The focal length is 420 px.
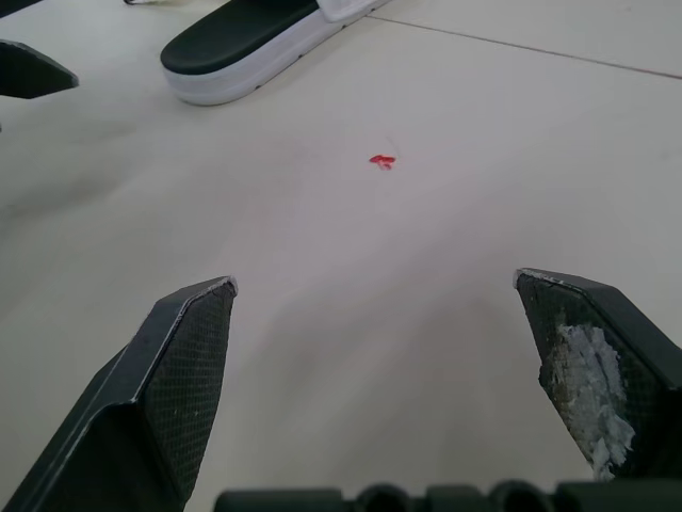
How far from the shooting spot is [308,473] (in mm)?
111

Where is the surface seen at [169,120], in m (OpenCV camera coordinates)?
(-0.111, -0.091, 0.266)

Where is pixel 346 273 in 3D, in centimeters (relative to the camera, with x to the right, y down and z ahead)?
(0.2, 0.5, 15.8)

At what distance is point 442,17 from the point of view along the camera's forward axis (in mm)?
283

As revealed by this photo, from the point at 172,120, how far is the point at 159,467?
250mm

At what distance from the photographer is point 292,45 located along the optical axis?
0.29m

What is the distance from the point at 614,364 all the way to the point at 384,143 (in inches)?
6.41

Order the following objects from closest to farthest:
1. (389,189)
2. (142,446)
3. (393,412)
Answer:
(142,446) → (393,412) → (389,189)

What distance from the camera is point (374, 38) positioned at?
0.925ft

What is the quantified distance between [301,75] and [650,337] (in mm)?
258

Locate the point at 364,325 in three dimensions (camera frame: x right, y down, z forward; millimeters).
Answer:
(8, 22, 141)

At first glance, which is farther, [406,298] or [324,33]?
[324,33]

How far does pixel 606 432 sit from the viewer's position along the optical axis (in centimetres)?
6.7

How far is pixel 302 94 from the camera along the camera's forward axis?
0.26m

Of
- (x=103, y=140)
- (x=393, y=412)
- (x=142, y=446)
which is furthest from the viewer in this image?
(x=103, y=140)

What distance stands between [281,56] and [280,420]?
248 mm

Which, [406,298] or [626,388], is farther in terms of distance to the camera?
[406,298]

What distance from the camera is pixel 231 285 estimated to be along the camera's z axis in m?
0.10

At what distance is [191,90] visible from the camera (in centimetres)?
27.0

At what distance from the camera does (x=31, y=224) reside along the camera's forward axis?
0.743 feet

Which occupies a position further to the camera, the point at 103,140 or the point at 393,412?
the point at 103,140

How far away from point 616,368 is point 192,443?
0.07 m

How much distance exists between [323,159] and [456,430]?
0.14 m
